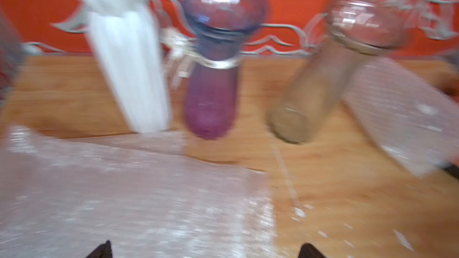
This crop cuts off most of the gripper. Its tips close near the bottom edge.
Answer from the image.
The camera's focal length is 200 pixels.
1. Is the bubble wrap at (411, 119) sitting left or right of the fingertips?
right
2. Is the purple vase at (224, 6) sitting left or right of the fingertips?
right
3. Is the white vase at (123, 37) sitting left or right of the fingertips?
left
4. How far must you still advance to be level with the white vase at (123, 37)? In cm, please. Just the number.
17.7
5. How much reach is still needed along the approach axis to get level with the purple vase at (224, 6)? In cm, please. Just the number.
22.3
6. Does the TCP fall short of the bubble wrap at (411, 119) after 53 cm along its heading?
no
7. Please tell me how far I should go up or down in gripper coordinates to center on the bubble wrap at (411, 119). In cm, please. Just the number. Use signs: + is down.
3.0
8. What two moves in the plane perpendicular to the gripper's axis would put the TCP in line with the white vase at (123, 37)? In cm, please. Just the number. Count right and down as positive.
(-8.9, -8.7)
